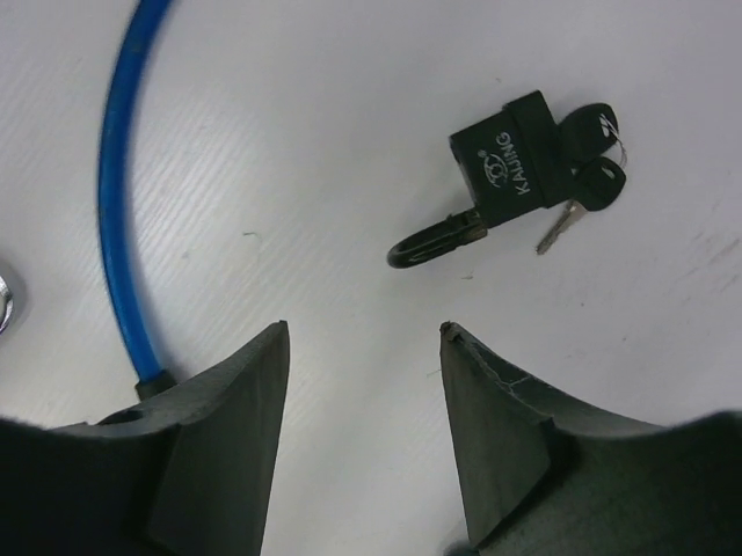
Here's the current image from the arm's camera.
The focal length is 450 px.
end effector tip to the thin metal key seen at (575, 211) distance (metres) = 0.17
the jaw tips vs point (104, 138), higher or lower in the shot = lower
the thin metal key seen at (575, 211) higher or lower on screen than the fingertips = higher
